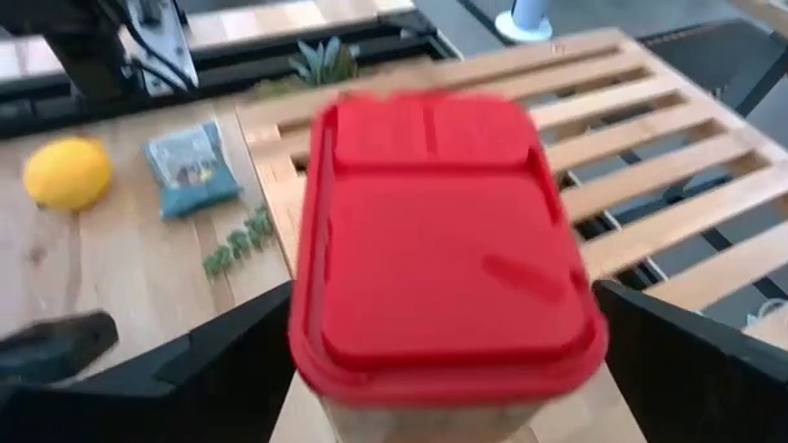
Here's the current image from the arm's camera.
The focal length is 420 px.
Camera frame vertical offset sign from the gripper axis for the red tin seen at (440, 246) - Up
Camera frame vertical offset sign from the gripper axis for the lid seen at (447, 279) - Up
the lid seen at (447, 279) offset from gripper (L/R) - Left 0.2 in
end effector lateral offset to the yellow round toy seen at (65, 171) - Left 11.5 in
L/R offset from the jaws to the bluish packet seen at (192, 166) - Left 8.3 in
